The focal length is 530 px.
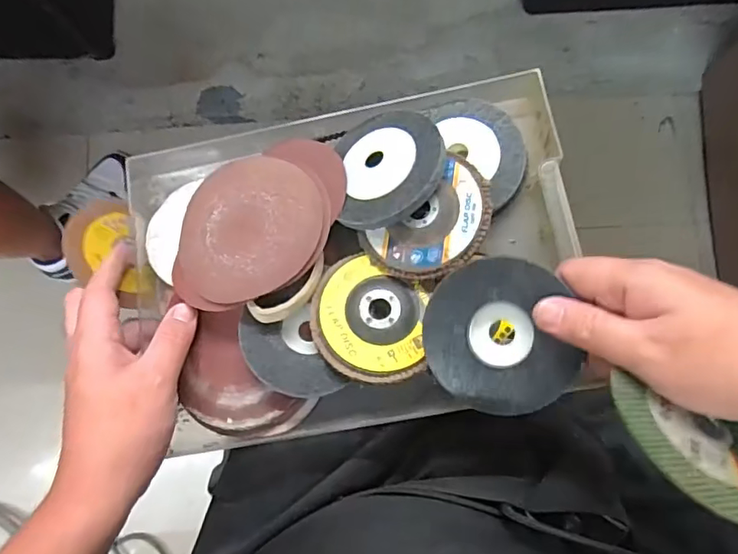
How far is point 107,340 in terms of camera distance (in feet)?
1.158

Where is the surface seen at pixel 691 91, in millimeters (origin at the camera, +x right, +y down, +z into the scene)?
(677, -389, 1105)

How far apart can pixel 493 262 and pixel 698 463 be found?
14.8cm

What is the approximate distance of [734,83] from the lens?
1000mm

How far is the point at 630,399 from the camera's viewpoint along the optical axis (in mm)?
270

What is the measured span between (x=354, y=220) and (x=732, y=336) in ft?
0.761

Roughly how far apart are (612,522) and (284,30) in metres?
1.049

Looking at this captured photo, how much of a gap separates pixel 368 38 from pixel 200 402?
2.874ft

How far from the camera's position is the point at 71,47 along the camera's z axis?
1044 mm

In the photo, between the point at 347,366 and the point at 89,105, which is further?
the point at 89,105

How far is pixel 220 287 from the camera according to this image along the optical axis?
14.81 inches

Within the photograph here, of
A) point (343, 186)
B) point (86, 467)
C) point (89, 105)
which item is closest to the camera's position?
point (86, 467)

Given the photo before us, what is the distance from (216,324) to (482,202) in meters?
0.217

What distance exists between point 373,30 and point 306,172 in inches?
30.13

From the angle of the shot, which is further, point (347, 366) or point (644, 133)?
point (644, 133)

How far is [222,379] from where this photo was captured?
1.272ft

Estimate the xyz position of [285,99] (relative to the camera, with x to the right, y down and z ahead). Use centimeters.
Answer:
(-17.2, -36.4, 108.2)

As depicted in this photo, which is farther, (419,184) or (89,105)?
(89,105)

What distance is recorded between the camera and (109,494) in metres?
0.319

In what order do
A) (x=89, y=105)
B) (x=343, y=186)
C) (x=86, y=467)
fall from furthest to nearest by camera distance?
(x=89, y=105)
(x=343, y=186)
(x=86, y=467)

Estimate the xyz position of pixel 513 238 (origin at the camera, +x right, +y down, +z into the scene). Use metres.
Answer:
(0.109, -0.029, 0.399)

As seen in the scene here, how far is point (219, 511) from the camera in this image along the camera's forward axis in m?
0.390

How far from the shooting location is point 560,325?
30.0 centimetres
